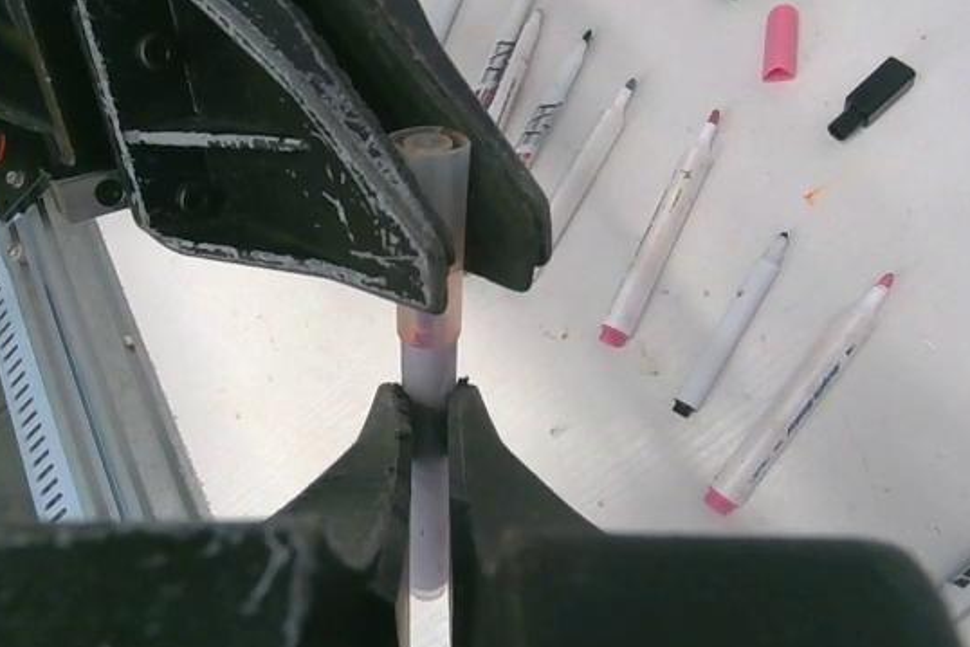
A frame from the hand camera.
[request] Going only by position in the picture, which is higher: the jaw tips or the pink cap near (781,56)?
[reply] the pink cap near (781,56)
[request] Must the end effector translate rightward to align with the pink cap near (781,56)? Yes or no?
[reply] yes
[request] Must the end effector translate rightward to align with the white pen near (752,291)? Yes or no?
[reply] yes
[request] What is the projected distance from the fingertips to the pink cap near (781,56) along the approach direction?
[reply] 19.1 cm
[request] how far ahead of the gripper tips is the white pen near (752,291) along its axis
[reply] 10.7 cm
